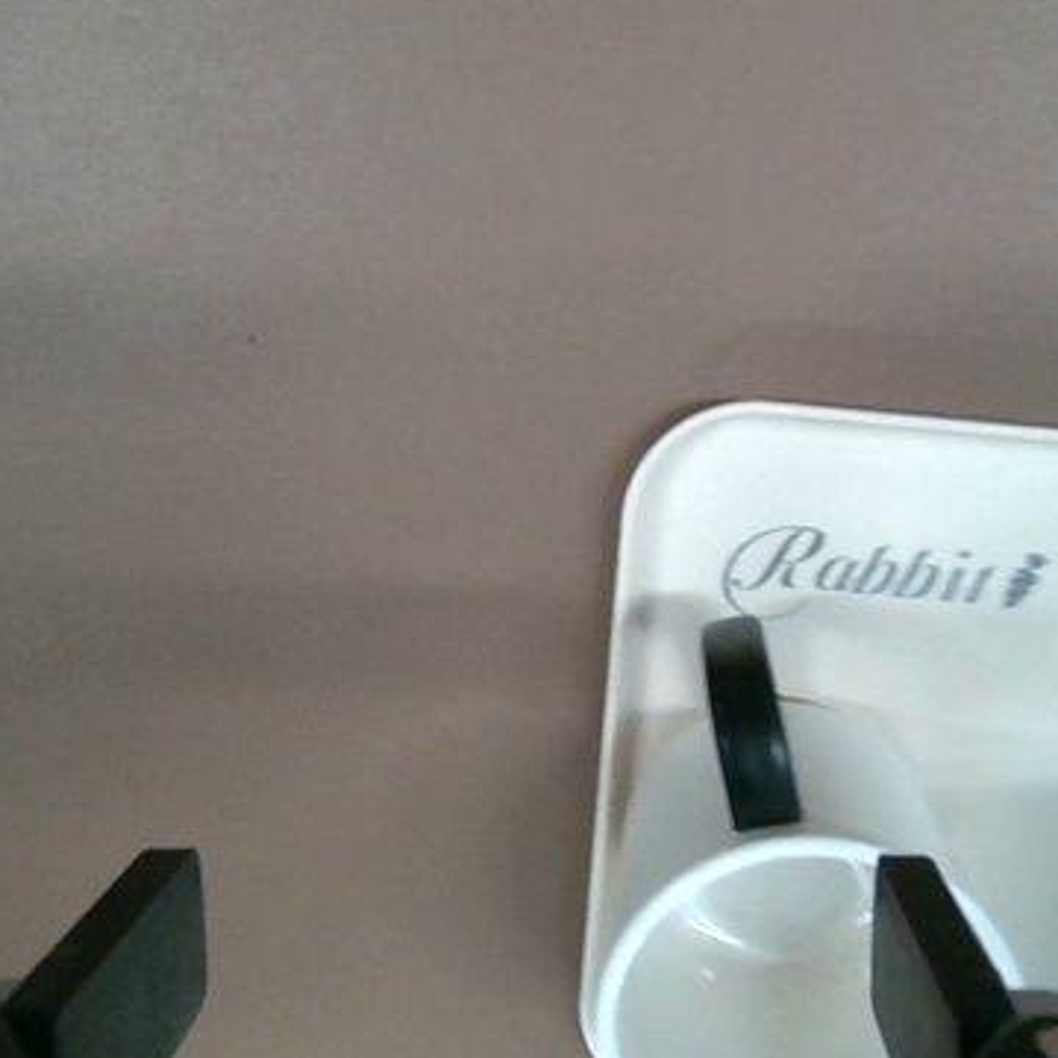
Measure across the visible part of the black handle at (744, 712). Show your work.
True size ≈ 4.8 cm
Edge pixels: (725, 622), (769, 826)
Size in pixels = √((769 - 725)² + (826 - 622)²) = 209 px
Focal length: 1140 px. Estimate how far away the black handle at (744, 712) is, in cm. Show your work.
Depth = focal length × true size / size in pixels = 1140 × 4.8 / 209 = 26.2 cm
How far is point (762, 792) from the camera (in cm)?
25.2
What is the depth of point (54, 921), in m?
0.357
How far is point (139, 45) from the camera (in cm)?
29.5
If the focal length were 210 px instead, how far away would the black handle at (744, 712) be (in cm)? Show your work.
Depth = focal length × true size / size in pixels = 210 × 4.8 / 209 = 4.8 cm
